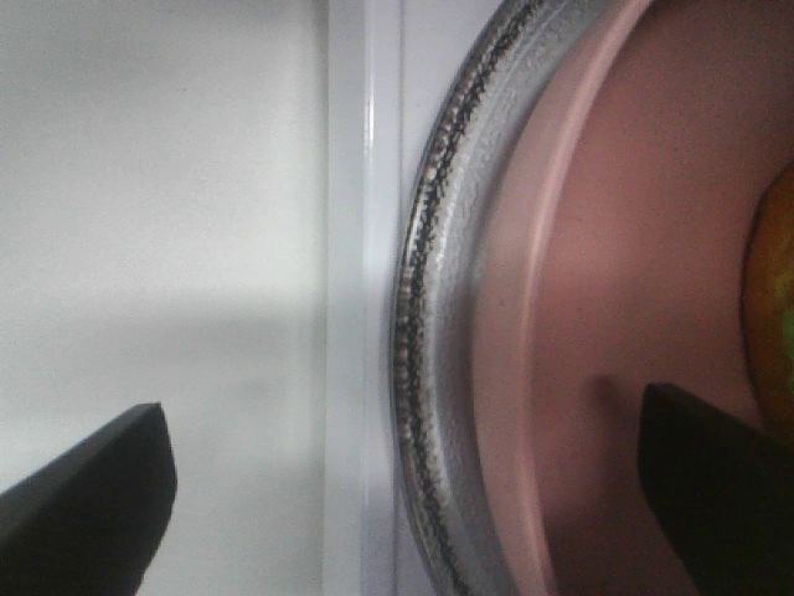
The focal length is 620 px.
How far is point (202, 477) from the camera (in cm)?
16.5
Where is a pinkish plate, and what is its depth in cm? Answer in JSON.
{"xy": [596, 248], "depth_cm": 14.3}
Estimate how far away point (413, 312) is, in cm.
12.8
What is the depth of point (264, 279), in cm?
17.0
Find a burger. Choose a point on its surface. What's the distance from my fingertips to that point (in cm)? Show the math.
Where the fingertips would meet: at (397, 437), depth: about 12.0 cm
Burger: at (776, 298), depth: about 14.4 cm
Forward = object depth - fingertip depth = 14.4 - 12.0 = 2.4 cm
Right of the fingertips: about 8.7 cm
Down from the fingertips: about -2.6 cm
Total distance = sqrt(forward^2 + right^2 + down^2) = sqrt(2.4^2 + 8.7^2 + (-2.6)^2) = 9.4 cm
